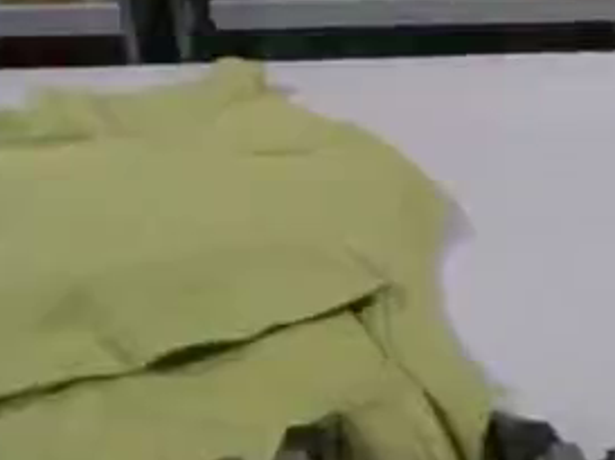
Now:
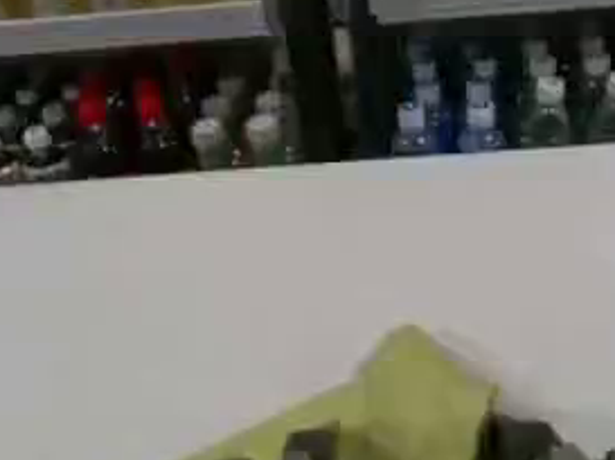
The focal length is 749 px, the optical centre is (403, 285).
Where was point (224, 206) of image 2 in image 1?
[63, 84]
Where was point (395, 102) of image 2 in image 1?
hidden
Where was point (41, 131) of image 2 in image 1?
out of view
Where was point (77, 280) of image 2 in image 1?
out of view
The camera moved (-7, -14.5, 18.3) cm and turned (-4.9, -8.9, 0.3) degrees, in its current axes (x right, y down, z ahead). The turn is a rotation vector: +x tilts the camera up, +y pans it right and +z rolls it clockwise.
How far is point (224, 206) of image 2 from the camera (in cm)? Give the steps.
Same point in image 1: (63, 84)
Lens distortion: small
Corrected for the turn = (63, 84) rotated by (4.9, 8.9, -0.3) degrees = (187, 28)
Shift in y = 28 − 206 = -178 px
Pixels from centre = 28 − 285 = -257 px
Depth = (focal length × move down − pixels from centre × move ahead) ÷ shift = (749 × (-14.5) − (-257) × 18.3) ÷ (-178) = (-10860.5 − (-4703.1)) ÷ (-178) = -6157.4 ÷ (-178) = 34.6 cm
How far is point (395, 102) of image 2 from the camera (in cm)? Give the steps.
Same point in image 1: hidden, so can't triangulate
Depth ≈ 91.7 cm
